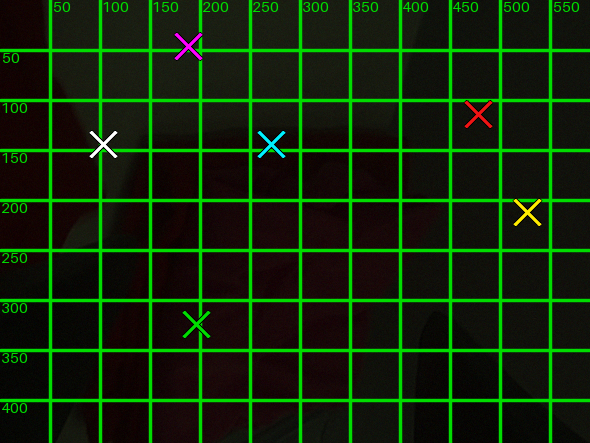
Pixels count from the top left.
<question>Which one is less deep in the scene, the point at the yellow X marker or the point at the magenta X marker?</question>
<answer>The point at the magenta X marker.</answer>
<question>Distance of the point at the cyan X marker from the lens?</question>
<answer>Approximately 14.7 in.</answer>
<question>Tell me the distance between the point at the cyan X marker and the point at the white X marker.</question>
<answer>Approximately 4.2 in.</answer>
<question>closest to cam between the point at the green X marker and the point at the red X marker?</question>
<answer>The point at the green X marker.</answer>
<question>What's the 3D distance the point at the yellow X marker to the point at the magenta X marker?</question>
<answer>Approximately 11.4 in.</answer>
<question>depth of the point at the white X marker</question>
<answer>Approximately 12.0 in.</answer>
